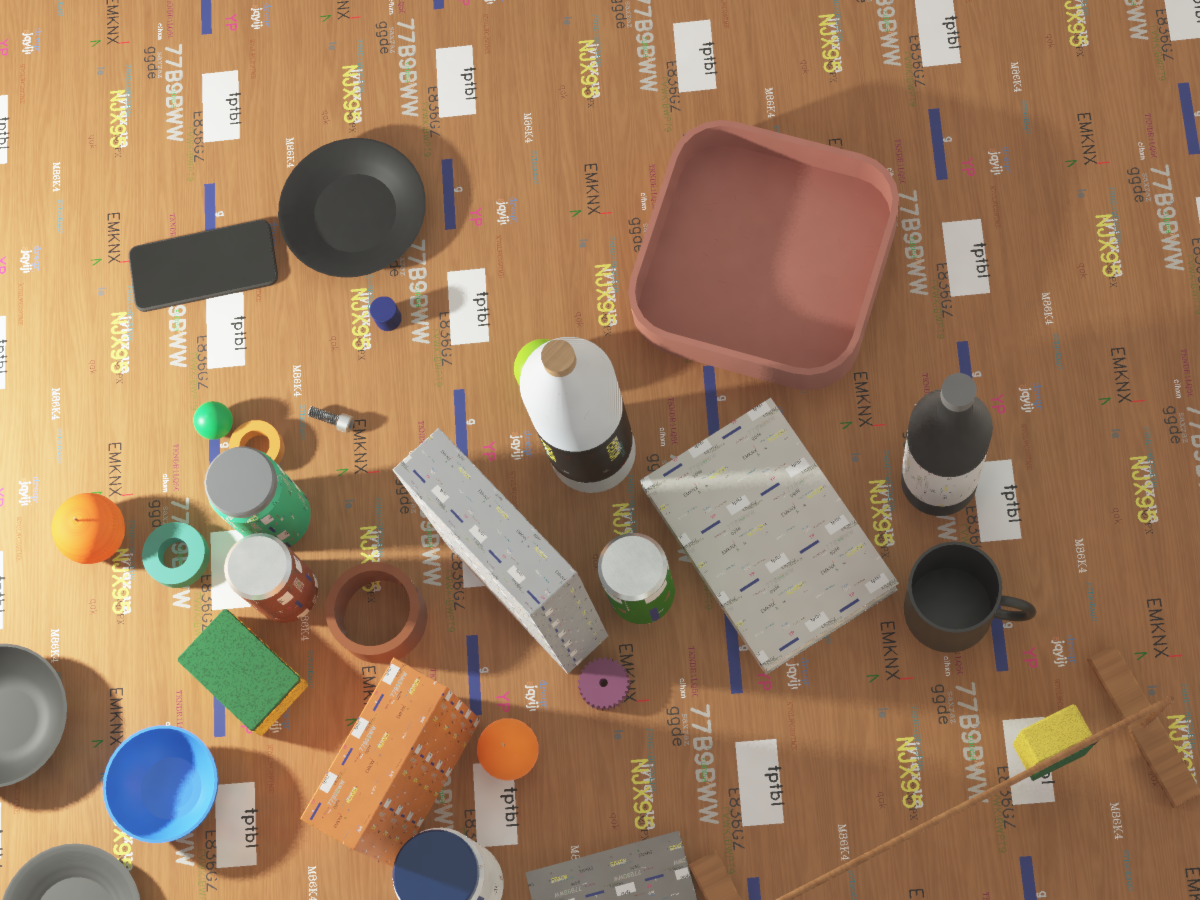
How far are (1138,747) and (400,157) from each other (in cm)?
96.4

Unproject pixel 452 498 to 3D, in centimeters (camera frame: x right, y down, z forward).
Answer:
(-12.9, 4.2, 185.6)

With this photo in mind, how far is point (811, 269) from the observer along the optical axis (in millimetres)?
2190

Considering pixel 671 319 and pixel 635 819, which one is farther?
pixel 671 319

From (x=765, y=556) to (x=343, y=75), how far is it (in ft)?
2.33

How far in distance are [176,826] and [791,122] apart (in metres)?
0.96

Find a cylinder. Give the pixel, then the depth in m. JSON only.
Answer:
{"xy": [385, 313], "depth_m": 2.193}

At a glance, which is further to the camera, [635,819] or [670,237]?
[670,237]

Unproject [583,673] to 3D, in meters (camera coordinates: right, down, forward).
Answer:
(-0.016, 0.220, 2.086)

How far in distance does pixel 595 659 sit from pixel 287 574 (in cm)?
31.2

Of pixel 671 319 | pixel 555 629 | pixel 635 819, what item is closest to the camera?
pixel 555 629

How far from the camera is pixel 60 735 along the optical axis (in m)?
2.10

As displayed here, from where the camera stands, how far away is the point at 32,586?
2182mm

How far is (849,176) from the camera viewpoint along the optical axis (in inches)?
87.17

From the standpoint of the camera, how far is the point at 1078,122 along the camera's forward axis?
220.9 centimetres

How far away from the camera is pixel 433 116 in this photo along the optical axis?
2.28 meters

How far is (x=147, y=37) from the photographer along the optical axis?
2341mm

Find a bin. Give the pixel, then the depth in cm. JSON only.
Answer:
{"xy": [764, 254], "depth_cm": 220.0}

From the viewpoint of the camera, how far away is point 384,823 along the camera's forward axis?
1932mm
